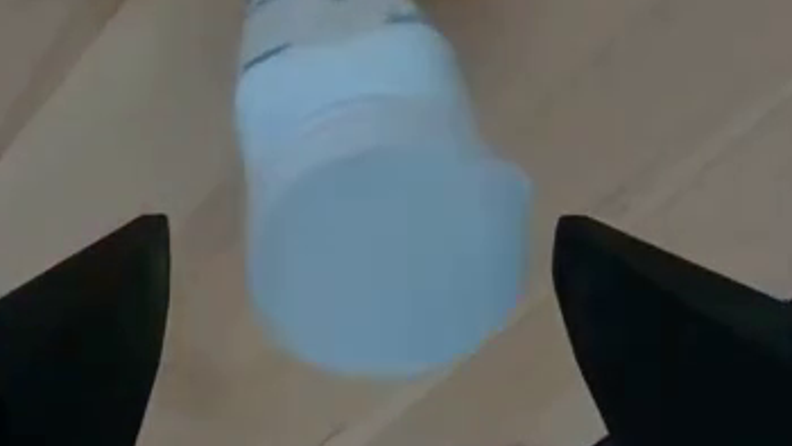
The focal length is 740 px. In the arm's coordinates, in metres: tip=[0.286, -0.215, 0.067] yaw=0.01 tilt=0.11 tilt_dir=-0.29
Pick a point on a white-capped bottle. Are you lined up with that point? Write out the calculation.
White-capped bottle: pixel (372, 220)
Where the gripper would land: (371, 252)
Gap right in the picture: about -0.002 m
Gap up in the picture: about 0.010 m
Picture right, in the arm's axes = (cos(yaw), sin(yaw)) = (cos(0.01), sin(0.01)) = (1.000, 0.010)
Picture up, in the arm's axes = (-sin(yaw), cos(yaw)) = (-0.010, 1.000)
Move = gap right * picture right + gap up * picture up = -0.002 * (1.000, 0.010) + 0.010 * (-0.010, 1.000) = (-0.002, 0.010) m
Goal = tip + move = (0.286, -0.215) + (-0.002, 0.010) = (0.284, -0.205) m
Distance to move = sqrt((-0.002)^2 + 0.010^2) = 0.010 m
Lined up (within 0.02 m)? 0.010 < 0.02, so yes
